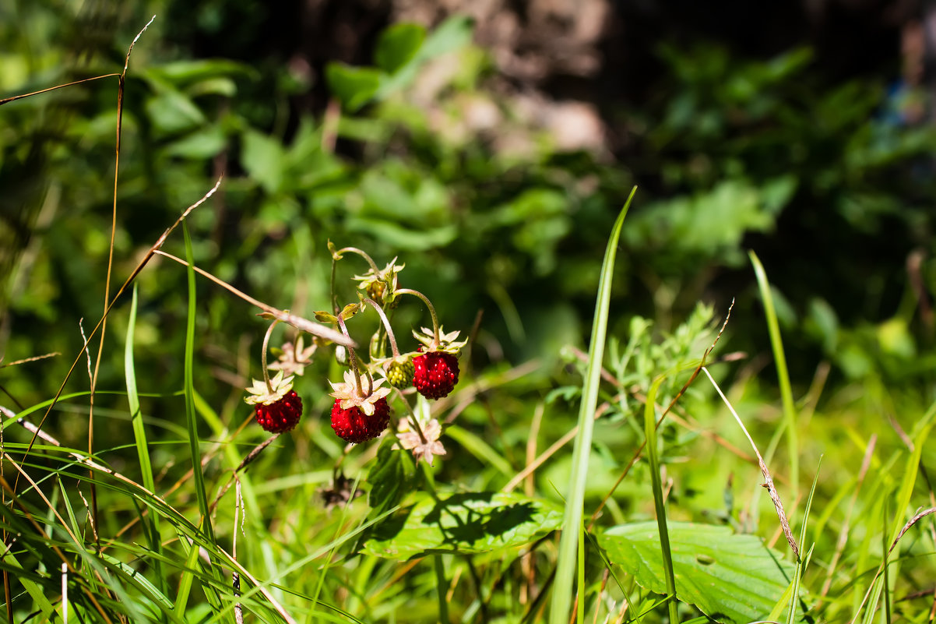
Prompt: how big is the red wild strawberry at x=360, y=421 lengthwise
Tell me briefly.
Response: Best guess, 1.2 cm.

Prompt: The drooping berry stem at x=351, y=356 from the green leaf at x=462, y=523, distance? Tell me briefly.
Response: Roughly 4.9 cm.

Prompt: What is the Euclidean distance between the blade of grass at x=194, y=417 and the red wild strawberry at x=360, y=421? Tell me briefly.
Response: roughly 3.9 cm

